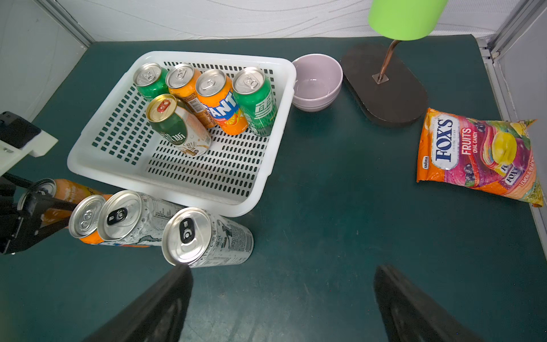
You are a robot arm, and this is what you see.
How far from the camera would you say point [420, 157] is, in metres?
0.34 m
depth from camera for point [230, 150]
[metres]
0.41 m
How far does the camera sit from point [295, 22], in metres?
0.51 m
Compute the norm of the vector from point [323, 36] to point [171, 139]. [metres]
0.46 m
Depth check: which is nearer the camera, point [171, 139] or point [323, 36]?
point [171, 139]
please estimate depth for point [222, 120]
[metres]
0.36 m
